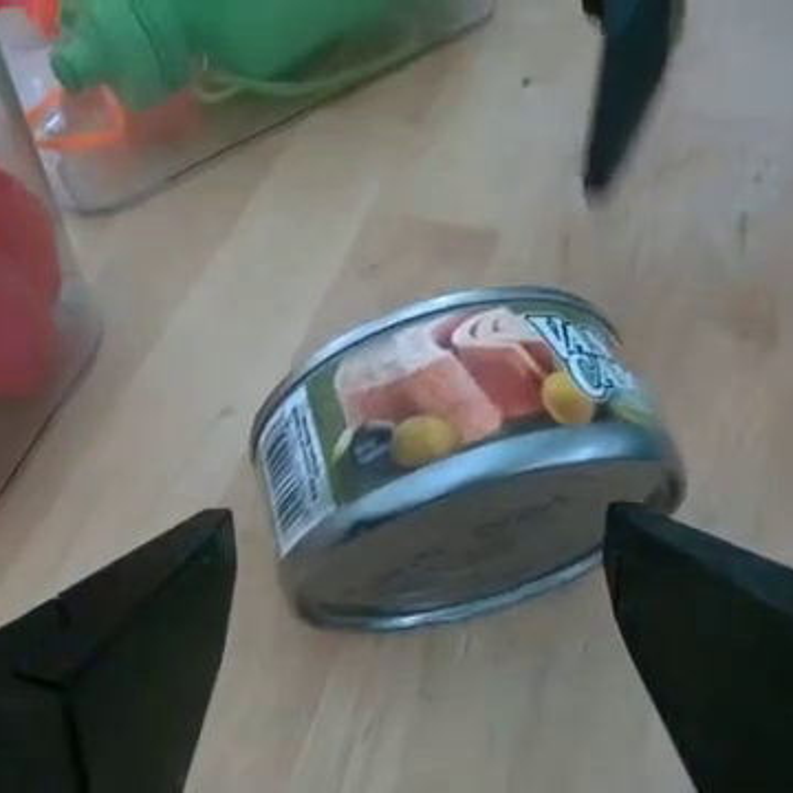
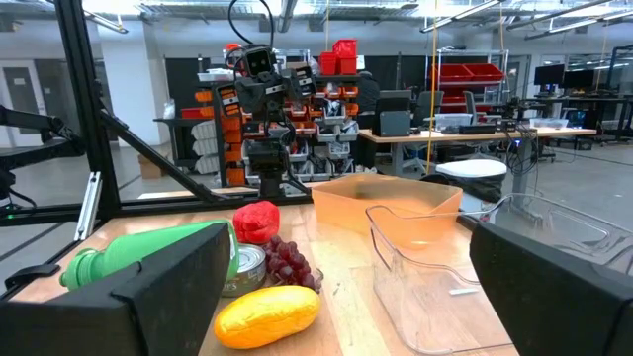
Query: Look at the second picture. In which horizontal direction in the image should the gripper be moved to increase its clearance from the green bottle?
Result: right
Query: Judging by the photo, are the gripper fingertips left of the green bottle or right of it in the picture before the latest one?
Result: right
